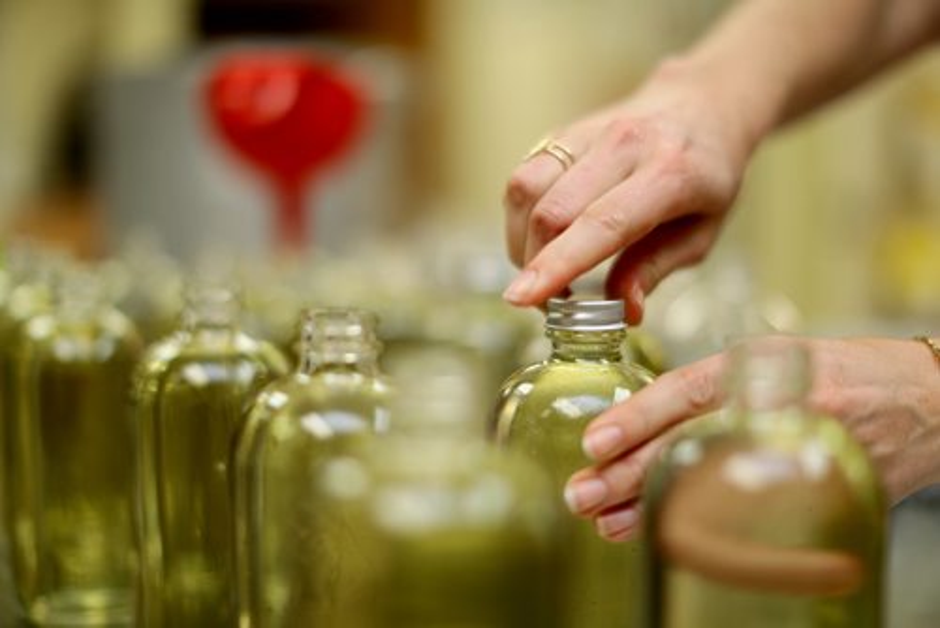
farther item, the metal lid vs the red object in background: the red object in background
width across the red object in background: 0.12m
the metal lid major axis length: 0.02m
